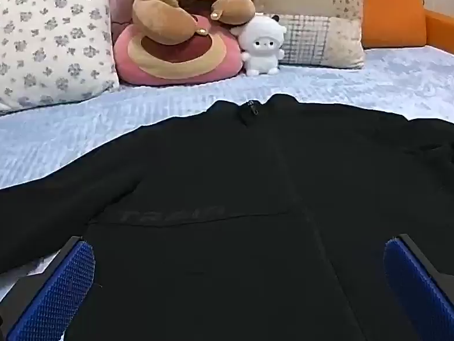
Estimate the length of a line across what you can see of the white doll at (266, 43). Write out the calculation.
Real size ≈ 12.1 cm
Endpoints: (242, 52), (283, 38)
Apparent size = sqrt((283 - 242)^2 + (52 - 38)^2) = 43 px
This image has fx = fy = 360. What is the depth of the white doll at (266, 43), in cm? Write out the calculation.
Distance from the camera = focal length * real size / apparent size = 360 * 12.1 / 43 = 101.3 cm
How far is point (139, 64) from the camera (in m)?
0.889
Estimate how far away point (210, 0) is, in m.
0.917
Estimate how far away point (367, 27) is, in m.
1.159
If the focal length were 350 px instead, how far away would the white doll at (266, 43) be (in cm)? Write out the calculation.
Distance from the camera = focal length * real size / apparent size = 350 * 12.1 / 43 = 98.5 cm
